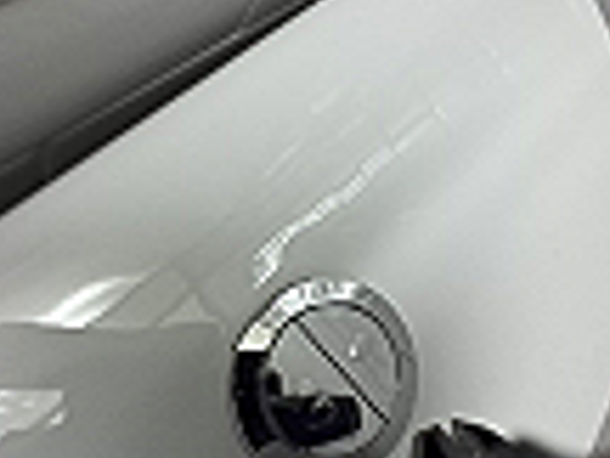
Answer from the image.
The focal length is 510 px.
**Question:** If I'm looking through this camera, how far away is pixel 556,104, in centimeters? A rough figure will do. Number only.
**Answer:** 22

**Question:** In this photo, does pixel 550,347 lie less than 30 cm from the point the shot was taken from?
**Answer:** Yes

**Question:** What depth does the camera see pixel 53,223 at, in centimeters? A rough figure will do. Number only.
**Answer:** 14

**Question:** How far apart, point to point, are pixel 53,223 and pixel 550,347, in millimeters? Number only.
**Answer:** 178

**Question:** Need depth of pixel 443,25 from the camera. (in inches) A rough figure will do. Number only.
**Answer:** 8

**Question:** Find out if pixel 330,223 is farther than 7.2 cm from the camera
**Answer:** Yes

